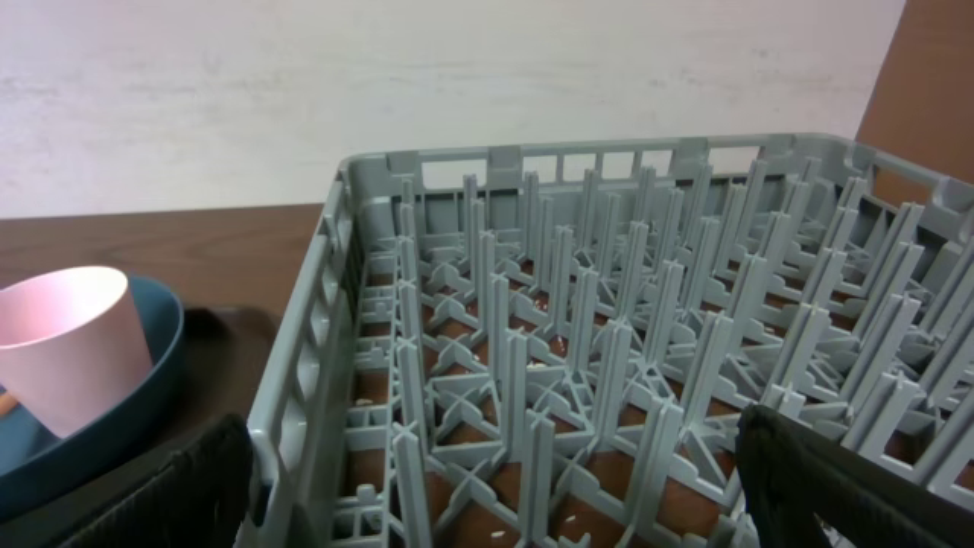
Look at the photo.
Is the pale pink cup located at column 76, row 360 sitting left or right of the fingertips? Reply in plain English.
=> In this image, the pale pink cup located at column 76, row 360 sits on the gripper's left.
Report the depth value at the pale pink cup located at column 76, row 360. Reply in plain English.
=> Measured from the camera, the pale pink cup located at column 76, row 360 is 10 in away.
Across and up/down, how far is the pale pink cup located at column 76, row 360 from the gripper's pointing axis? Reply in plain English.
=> The sideways and vertical offset from the gripper's axis to the pale pink cup located at column 76, row 360 is 8 in left and 3 in down.
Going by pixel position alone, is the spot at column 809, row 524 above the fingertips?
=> No.
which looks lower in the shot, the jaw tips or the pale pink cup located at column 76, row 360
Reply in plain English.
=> The jaw tips are lower in the shot.
